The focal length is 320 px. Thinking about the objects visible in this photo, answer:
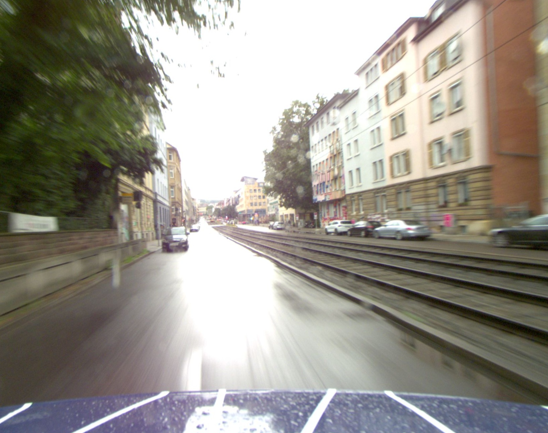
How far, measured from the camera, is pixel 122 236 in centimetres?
1912

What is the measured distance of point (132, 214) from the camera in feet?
74.0

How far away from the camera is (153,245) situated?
2389cm

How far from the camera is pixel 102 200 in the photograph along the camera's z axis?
16.7 m

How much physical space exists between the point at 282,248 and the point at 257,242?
3.96 m

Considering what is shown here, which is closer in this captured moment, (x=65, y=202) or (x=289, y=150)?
(x=65, y=202)

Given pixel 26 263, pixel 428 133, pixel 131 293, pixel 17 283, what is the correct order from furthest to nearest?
pixel 428 133, pixel 26 263, pixel 131 293, pixel 17 283

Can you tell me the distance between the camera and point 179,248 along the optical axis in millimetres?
19086

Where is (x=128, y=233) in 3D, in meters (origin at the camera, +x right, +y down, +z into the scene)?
(-10.56, 1.25, 21.88)

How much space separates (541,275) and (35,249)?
1296 centimetres

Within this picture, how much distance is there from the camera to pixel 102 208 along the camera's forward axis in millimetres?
16739

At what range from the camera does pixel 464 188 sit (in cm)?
2466

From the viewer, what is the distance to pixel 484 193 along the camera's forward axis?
2267 centimetres

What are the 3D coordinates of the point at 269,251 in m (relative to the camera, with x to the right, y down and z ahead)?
(-0.32, 1.52, 14.26)

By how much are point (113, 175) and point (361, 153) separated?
1089 inches

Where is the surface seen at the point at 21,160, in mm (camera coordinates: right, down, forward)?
(-9421, -2077, 10780)

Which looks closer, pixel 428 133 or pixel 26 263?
pixel 26 263

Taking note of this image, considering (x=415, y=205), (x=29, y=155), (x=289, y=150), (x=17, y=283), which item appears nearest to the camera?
(x=17, y=283)

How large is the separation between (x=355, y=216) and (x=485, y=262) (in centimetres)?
2849

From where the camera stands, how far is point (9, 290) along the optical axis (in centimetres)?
492

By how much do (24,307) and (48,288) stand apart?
3.10ft

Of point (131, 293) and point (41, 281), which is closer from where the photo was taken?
point (41, 281)

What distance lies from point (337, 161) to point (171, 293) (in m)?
41.5
